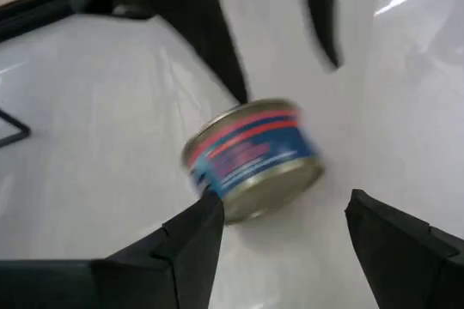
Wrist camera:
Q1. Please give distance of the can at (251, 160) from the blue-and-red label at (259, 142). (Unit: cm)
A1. approx. 1.0 cm

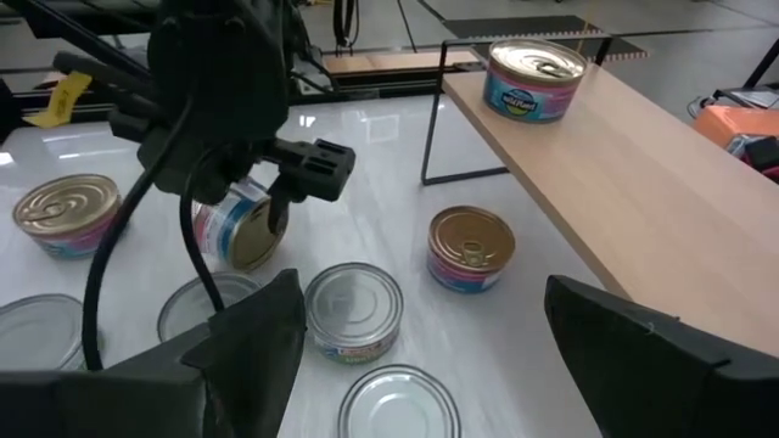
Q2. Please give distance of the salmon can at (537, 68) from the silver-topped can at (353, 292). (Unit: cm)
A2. approx. 24.9 cm

